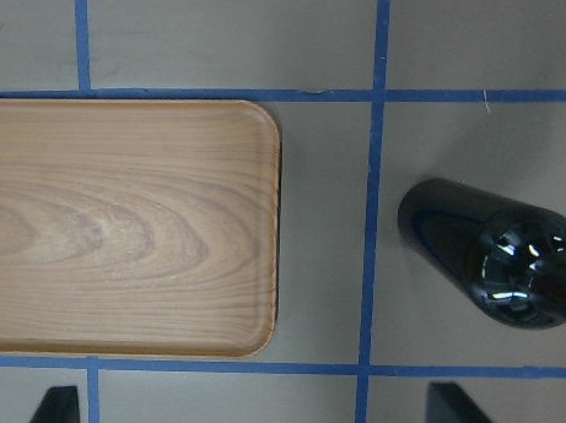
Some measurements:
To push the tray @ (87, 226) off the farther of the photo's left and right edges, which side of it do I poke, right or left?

Left

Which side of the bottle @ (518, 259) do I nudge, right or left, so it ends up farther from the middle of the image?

Left

